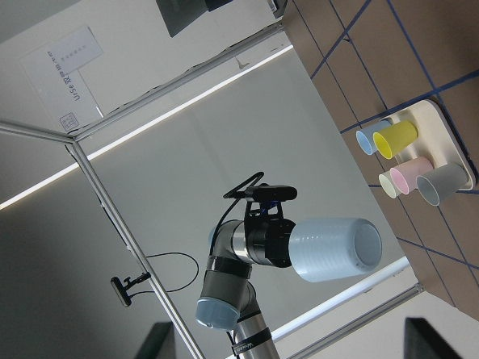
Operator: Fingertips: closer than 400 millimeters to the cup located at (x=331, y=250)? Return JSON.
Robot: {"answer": true}
